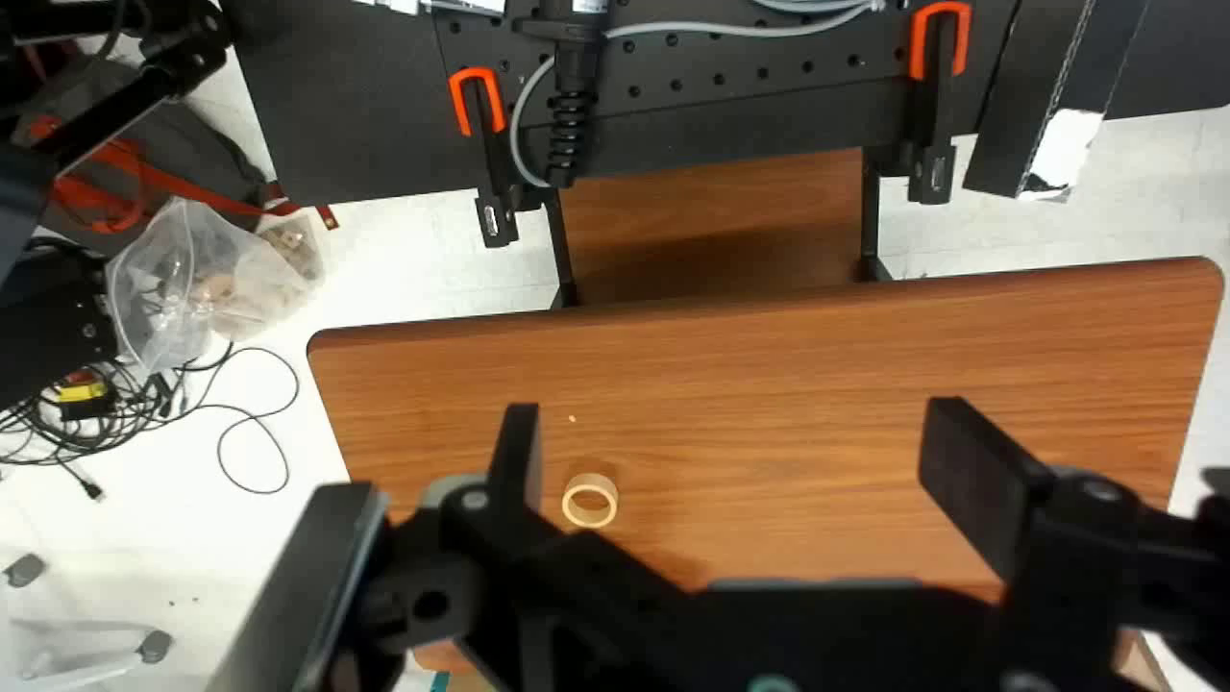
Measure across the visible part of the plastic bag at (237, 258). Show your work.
Real span ≈ 35.0 cm
Endpoints: (111, 307), (313, 229)
Span in pixels = sqrt((313 - 111)^2 + (307 - 229)^2) = 217 px
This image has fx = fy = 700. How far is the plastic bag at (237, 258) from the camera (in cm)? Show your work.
Depth = focal length * real span / span in pixels = 700 * 35.0 / 217 = 112.9 cm
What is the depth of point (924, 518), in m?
0.52
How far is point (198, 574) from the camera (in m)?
1.73
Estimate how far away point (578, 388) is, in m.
0.50
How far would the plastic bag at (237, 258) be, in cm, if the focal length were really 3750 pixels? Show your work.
Depth = focal length * real span / span in pixels = 3750 * 35.0 / 217 = 604.8 cm
